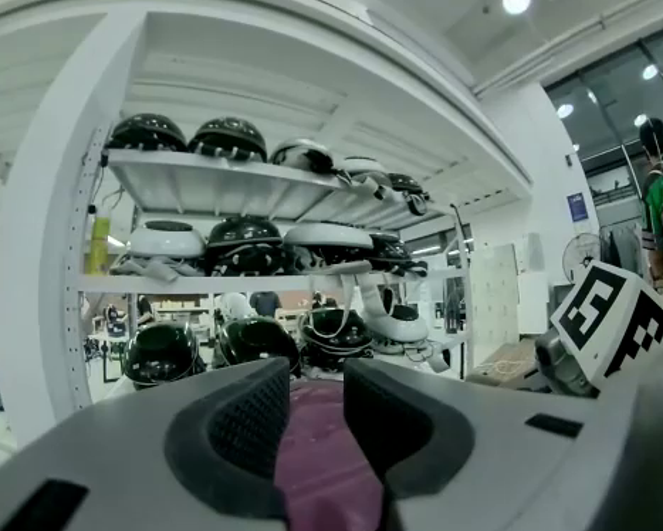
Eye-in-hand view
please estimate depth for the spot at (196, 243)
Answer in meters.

About 0.659 meters

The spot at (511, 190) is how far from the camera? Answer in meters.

About 2.879 meters

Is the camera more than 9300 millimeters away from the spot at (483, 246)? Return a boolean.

False

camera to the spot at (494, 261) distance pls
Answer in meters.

About 3.607 meters

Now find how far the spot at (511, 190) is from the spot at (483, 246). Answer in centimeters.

About 142.8 centimeters

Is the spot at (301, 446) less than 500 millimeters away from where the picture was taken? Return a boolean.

True

